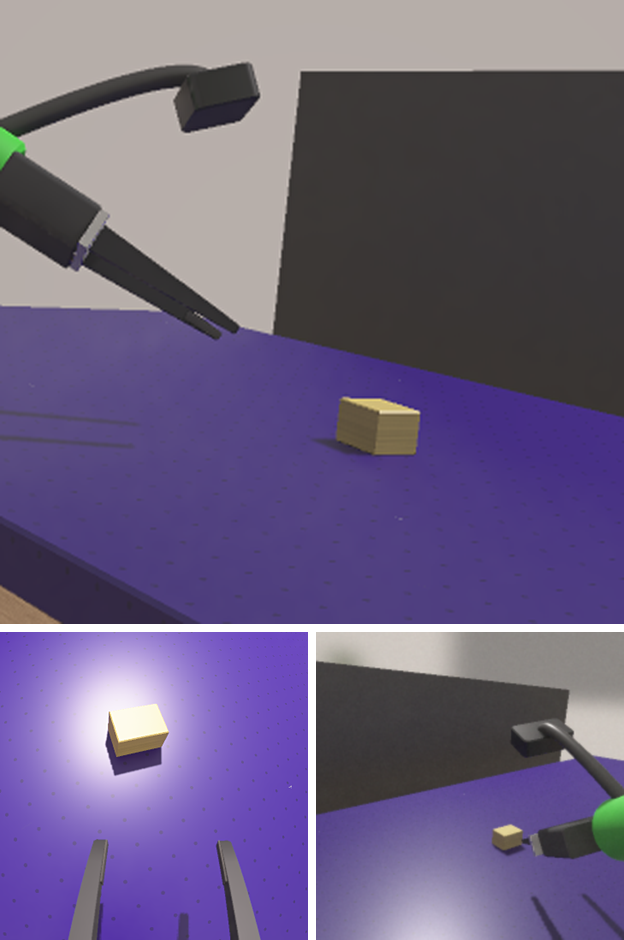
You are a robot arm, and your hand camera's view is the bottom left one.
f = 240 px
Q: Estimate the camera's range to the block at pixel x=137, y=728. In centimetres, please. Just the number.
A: 19.4
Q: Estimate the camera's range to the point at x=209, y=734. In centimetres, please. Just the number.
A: 24.3
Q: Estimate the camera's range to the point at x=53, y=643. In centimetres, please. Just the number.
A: 24.5
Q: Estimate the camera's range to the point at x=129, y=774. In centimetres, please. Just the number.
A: 21.0
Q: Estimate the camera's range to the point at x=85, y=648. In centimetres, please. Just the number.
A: 25.1
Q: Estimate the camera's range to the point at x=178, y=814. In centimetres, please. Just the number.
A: 20.7
